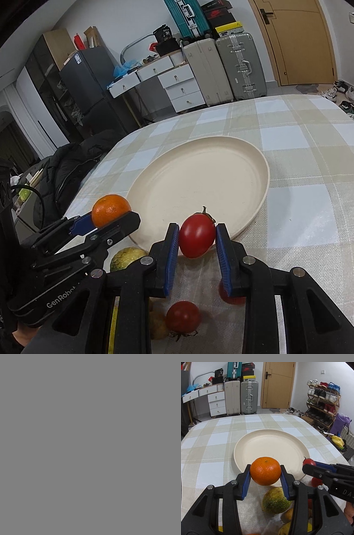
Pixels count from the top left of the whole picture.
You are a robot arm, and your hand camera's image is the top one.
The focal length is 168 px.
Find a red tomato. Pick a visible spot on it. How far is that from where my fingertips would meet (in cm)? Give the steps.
Where the fingertips would meet: pixel (197, 234), depth ≈ 12.9 cm
Red tomato: pixel (197, 236), depth ≈ 10.7 cm
Ahead = object depth − fingertip depth = 10.7 − 12.9 = -2.2 cm
Right of the fingertips ≈ 0.0 cm
Down from the fingertips ≈ -0.5 cm
Straight-line distance = √(ahead² + right² + down²) = √((-2.2)² + 0.0² + (-0.5)²) = 2.3 cm
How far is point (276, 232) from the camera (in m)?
0.147
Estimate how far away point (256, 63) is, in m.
1.170
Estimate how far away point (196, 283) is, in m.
0.140
